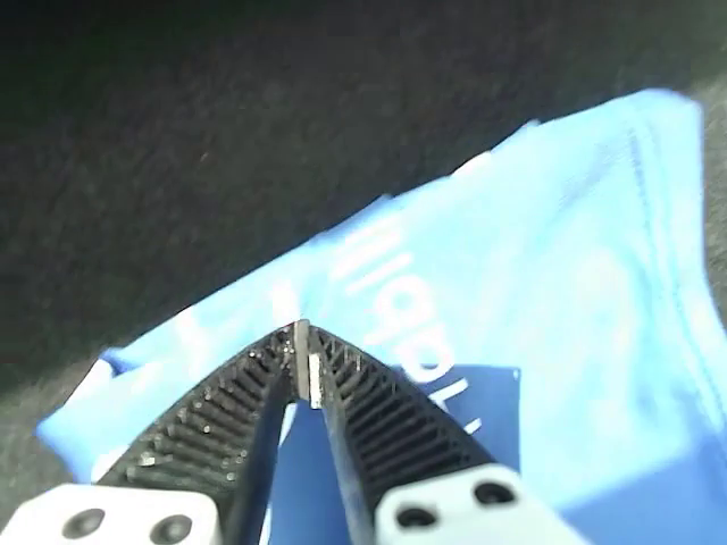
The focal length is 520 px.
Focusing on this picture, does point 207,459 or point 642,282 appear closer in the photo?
point 207,459

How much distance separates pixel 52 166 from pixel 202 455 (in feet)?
0.366

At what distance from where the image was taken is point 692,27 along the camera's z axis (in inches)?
6.00

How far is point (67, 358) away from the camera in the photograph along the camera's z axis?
155 mm

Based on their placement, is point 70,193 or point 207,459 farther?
point 70,193

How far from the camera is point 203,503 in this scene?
0.074 meters

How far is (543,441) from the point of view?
151 mm

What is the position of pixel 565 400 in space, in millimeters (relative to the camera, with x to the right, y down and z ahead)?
(62, 39, 151)

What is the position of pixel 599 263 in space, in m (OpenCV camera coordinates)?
(0.072, 0.000, 0.151)

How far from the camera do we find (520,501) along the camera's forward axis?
2.98 inches

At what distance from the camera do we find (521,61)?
15.3cm

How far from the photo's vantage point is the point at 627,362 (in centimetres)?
15.1

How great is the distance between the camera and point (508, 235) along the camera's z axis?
0.153 m

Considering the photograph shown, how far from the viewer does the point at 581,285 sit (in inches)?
5.95

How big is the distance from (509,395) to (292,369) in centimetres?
7.0

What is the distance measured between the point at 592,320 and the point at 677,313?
0.080ft

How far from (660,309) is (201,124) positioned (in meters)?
0.145

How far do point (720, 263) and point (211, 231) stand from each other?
0.151m

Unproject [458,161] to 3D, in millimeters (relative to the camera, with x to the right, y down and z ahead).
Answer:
(32, -31, 154)

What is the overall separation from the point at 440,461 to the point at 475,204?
87 mm

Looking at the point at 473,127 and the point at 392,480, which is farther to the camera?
the point at 473,127
